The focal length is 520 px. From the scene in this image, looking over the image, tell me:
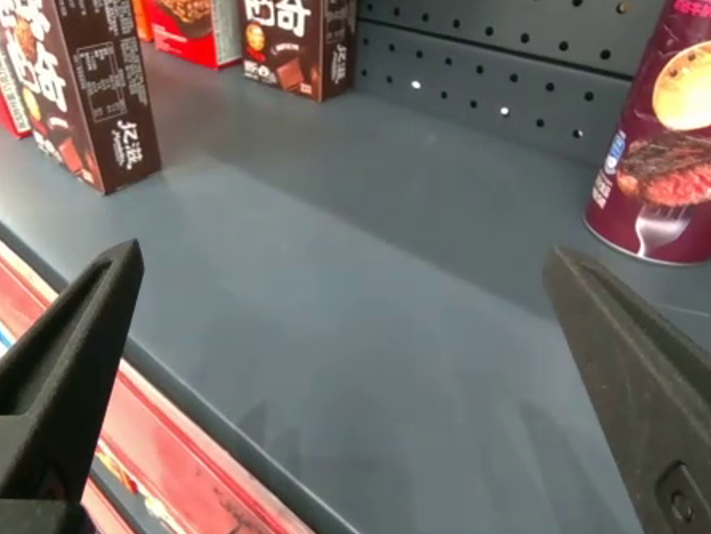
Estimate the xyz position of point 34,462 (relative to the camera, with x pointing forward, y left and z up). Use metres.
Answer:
(0.069, 0.045, -0.028)

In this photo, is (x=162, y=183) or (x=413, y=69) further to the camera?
(x=413, y=69)

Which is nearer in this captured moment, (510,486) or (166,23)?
(510,486)

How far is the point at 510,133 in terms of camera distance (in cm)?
42.4

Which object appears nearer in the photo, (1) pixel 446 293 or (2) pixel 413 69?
(1) pixel 446 293

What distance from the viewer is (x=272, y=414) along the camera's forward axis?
22.2cm

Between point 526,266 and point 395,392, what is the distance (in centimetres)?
11.8

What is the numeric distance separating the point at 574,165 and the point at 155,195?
29.2 centimetres

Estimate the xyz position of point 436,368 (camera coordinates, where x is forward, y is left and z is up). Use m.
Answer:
(0.246, -0.037, -0.047)

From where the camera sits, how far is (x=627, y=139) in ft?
0.96

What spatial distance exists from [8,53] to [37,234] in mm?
127

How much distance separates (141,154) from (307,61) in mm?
183

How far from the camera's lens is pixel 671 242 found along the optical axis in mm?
302

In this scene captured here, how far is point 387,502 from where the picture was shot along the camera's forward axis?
19.7cm

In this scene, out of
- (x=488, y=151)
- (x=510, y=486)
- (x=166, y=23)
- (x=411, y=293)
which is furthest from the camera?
(x=166, y=23)

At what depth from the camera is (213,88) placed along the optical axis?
0.47 meters

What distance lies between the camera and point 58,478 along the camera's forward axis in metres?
0.08

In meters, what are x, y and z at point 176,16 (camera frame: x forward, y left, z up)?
(0.496, 0.175, 0.244)

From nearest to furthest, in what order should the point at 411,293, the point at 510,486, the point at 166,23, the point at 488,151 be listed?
the point at 510,486 < the point at 411,293 < the point at 488,151 < the point at 166,23

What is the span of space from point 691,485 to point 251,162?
338 millimetres

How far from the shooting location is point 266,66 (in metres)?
0.48

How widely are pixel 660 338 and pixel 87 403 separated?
0.10m

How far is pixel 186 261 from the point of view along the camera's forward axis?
290mm
